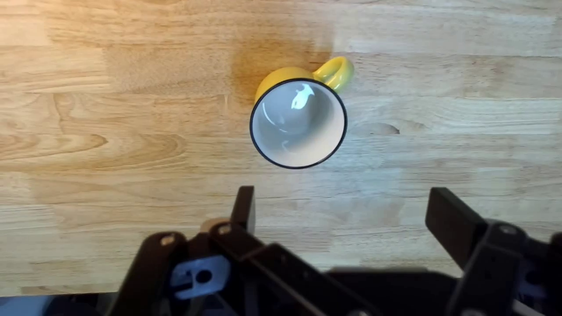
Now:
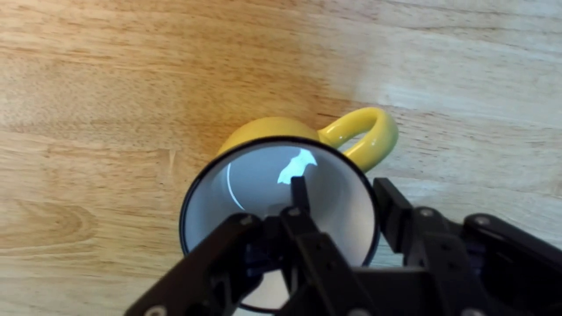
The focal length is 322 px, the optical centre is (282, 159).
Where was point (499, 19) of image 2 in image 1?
out of view
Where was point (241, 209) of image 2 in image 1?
[274, 125]
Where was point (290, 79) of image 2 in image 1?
[291, 43]
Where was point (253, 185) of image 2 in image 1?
[276, 110]
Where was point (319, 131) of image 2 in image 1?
[313, 73]
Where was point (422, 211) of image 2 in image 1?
on the gripper
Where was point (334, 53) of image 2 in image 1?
[316, 24]
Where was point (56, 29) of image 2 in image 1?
[153, 30]
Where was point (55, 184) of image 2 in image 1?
[160, 122]
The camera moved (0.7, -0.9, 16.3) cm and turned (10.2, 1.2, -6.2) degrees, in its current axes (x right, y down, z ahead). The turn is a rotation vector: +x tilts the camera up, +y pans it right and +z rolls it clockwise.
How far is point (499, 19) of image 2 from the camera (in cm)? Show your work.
Match in image 1: out of view, so can't triangulate
Depth ≈ 21.2 cm
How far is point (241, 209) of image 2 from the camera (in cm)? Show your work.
Match in image 1: (274, 125)
Lens distortion: small
Corrected for the turn = (274, 125) rotated by (-10.2, -1.2, 6.2) degrees = (268, 181)
Disparity in y = 181 - 209 = -28 px
Pixels from centre = 181 - 159 = 22 px
Depth = (focal length × move down - pixels from centre × move ahead) / disparity = (322 × (-0.9) - 22 × 16.3) / (-28) = (-289.8 - 358.6) / (-28) = -648.4 / (-28) = 23.2 cm
